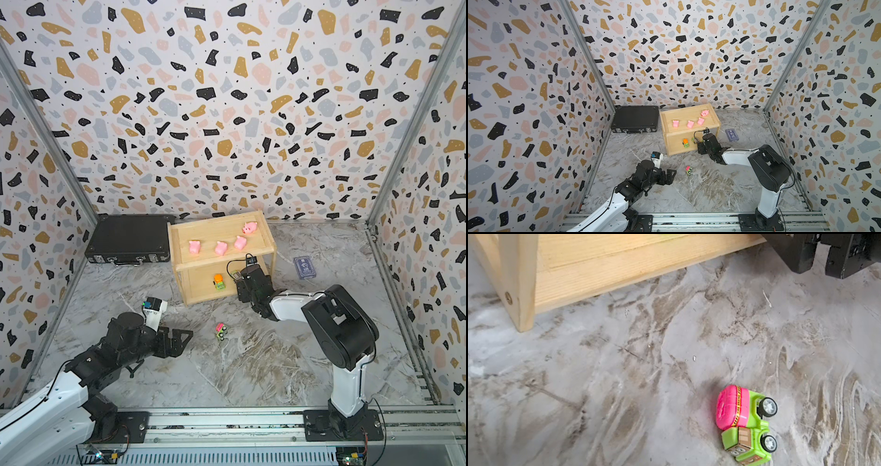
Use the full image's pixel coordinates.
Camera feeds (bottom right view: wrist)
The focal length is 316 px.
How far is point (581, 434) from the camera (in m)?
0.19
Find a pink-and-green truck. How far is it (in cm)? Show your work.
Position in the image: (746, 426)
Opposite edges: (717, 426), (768, 426)
Span in pixels = 768 - 717 = 51 px
Physical span: about 3.4 cm
Depth = focal length * physical span / span in pixels = 316 * 3.4 / 51 = 21.1 cm
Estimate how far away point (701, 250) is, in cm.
24.8
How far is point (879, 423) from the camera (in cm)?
31.6
